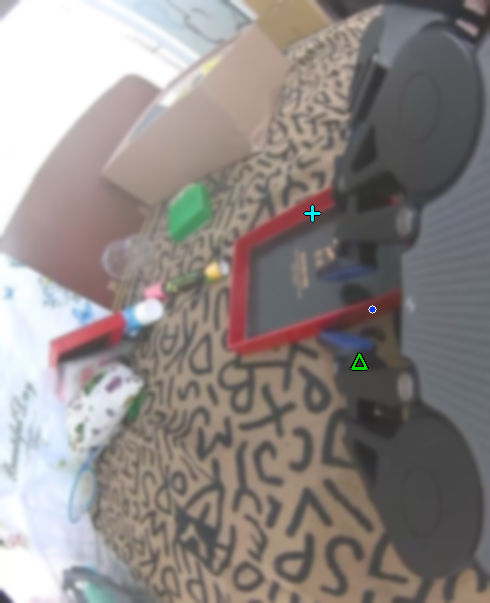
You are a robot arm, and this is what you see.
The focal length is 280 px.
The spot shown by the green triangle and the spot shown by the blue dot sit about 50 millimeters from each other.
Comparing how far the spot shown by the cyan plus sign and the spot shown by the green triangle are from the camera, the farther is the spot shown by the cyan plus sign.
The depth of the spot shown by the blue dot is 133 millimeters.
